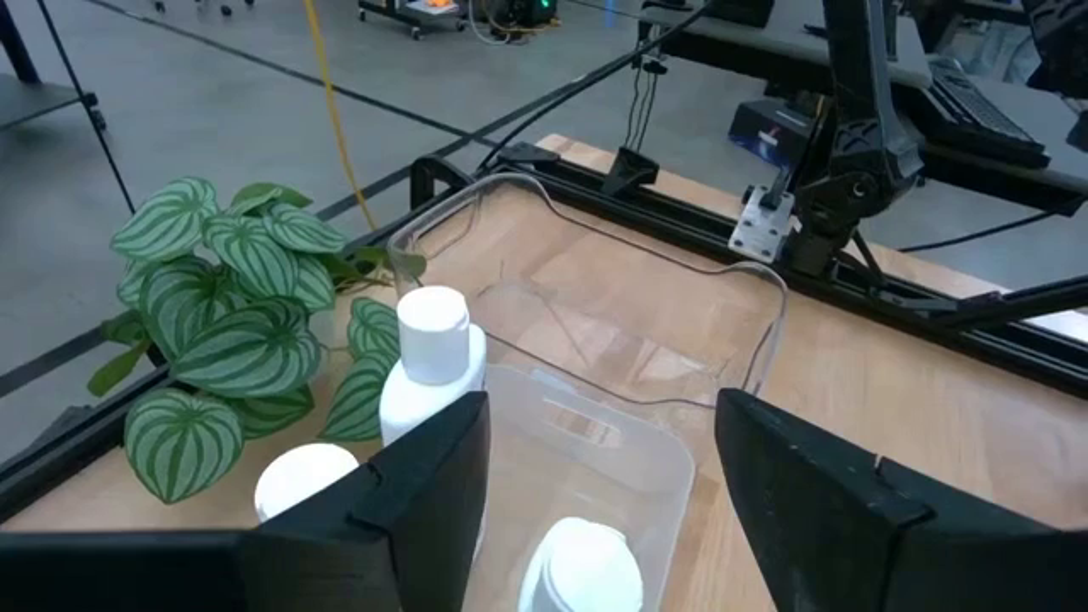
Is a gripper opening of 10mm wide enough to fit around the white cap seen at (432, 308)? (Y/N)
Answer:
N
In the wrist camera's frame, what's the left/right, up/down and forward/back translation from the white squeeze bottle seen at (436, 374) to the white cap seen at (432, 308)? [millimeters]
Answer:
left 0, up 25, back 4
